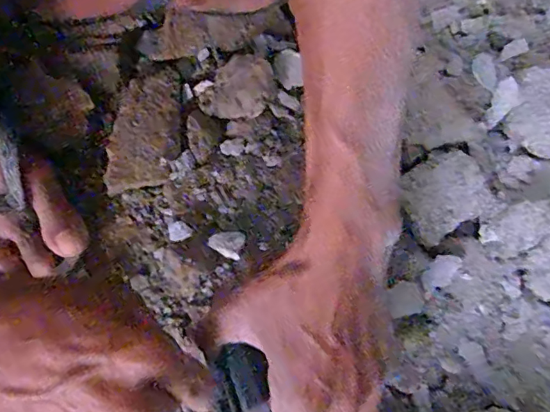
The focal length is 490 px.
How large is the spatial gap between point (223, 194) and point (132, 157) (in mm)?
83

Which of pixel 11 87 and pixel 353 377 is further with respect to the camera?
pixel 11 87

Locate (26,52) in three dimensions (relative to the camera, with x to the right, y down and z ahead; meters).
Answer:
(-0.217, -0.134, 0.431)

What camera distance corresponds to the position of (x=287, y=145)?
0.427 metres

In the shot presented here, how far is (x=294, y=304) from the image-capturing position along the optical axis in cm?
25.7

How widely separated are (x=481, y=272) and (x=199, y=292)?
7.92 inches

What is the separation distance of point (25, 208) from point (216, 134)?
16.4cm

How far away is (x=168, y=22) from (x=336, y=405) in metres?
0.364

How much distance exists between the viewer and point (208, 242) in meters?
0.380

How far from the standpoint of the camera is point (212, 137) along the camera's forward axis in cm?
43.2

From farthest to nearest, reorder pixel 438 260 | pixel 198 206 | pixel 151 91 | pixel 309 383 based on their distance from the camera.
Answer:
pixel 151 91 → pixel 198 206 → pixel 438 260 → pixel 309 383

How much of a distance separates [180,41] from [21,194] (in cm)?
19.9

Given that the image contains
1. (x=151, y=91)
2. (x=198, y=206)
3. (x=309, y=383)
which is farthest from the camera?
(x=151, y=91)

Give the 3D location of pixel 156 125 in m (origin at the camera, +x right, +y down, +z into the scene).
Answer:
(-0.104, -0.070, 0.433)

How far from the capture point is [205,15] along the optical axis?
45.1 cm

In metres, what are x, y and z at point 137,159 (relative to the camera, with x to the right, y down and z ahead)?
(-0.114, -0.039, 0.412)

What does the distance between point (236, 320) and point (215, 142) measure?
0.199 meters

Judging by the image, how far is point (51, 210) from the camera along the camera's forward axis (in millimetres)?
387

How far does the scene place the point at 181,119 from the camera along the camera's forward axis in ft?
1.431

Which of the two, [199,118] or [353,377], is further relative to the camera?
[199,118]

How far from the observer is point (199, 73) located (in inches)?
17.94

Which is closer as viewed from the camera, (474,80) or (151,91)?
(474,80)

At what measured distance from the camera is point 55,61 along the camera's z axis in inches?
17.39
